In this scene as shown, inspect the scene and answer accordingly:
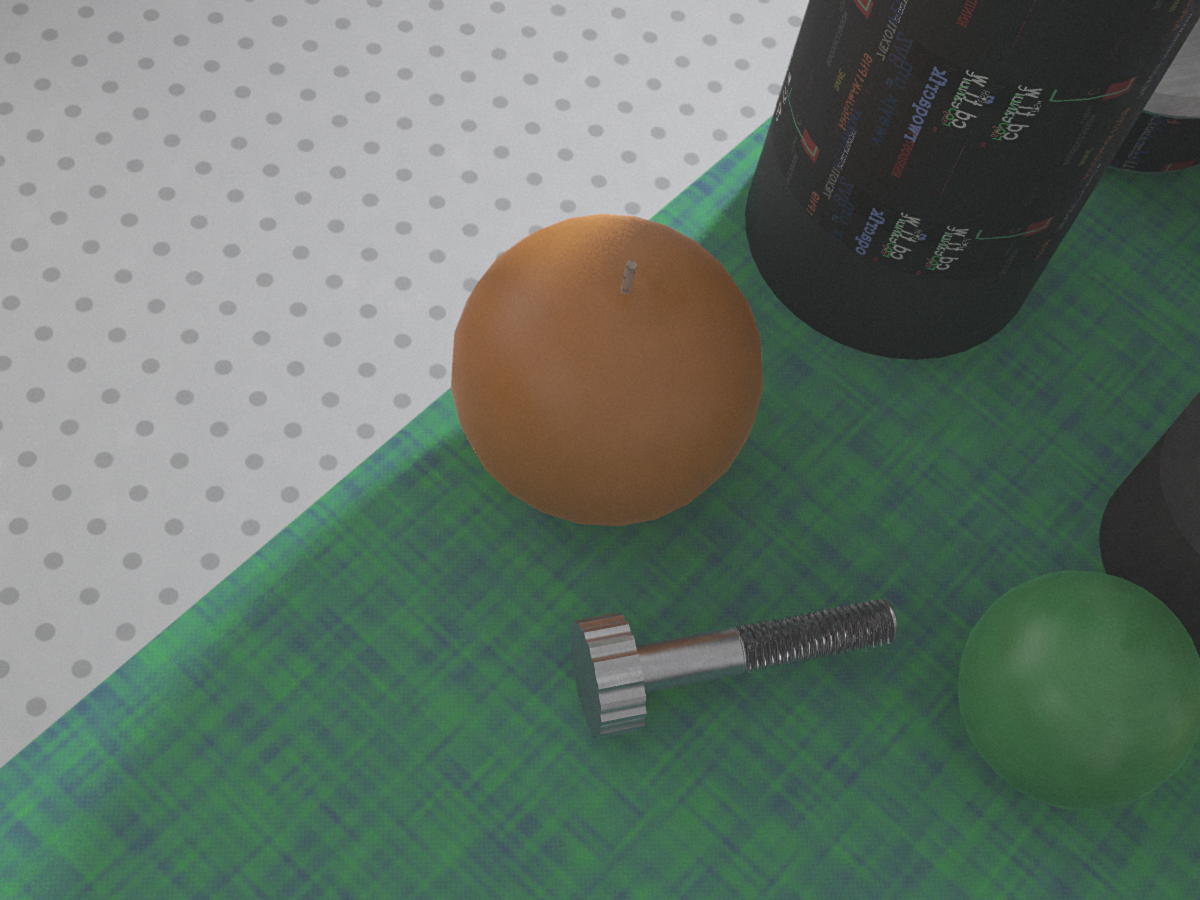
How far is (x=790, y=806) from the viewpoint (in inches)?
15.77

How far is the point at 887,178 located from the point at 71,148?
136.7 centimetres

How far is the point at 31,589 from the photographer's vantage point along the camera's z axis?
4.576 ft

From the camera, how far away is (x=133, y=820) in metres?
0.380

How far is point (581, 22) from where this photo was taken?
177.6cm

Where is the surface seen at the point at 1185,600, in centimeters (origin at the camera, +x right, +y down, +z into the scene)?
(14.8, 3.8, 41.6)

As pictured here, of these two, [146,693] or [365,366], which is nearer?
[146,693]

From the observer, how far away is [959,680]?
0.395 m

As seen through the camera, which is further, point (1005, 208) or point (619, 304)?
point (1005, 208)

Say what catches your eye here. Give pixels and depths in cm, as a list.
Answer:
- bolt [706,656]: 39.5 cm

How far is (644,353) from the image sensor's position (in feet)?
1.232

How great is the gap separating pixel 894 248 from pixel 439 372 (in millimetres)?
1142

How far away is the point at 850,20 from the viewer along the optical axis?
0.385 meters

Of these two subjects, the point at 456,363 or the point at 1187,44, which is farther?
the point at 1187,44

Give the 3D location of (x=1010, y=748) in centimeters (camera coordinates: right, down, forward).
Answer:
(9.4, 6.9, 37.8)

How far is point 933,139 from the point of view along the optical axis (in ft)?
1.276

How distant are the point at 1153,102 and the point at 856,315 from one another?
0.376 feet

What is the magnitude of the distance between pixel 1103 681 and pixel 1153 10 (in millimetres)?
146
